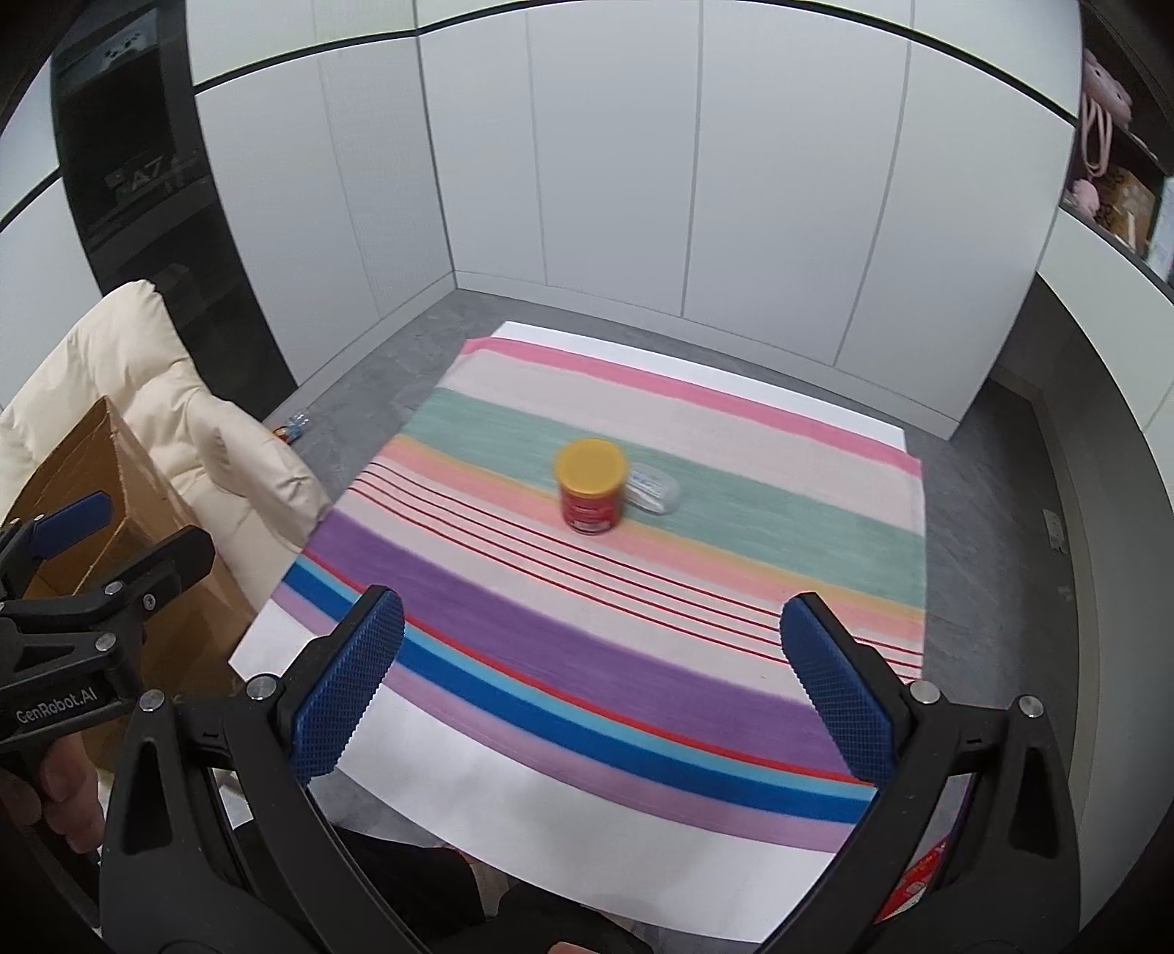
How wide should I open the fingers to get around the yellow lid? -> 5.6 centimetres
Find the distance between the yellow lid and the camera. -> 34.6 centimetres
Estimate the distance that separates the cardboard box @ (x=218, y=624) and the yellow lid @ (x=593, y=468). -> 36.1 centimetres
